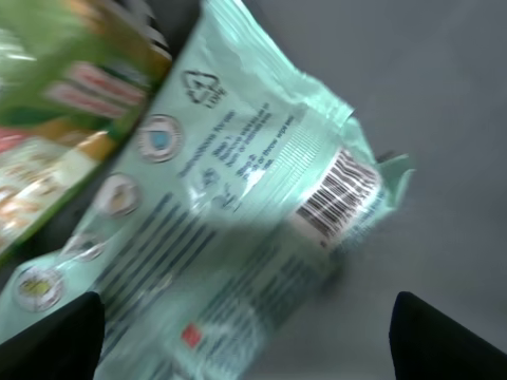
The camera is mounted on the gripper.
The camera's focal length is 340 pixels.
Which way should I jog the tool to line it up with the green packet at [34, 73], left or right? left
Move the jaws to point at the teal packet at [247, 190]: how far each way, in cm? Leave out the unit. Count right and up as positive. 0.3, 3.1
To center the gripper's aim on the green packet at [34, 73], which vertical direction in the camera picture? up
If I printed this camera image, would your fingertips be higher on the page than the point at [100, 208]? no
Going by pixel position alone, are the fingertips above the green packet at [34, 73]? no
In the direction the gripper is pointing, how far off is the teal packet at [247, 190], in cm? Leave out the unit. 1.4
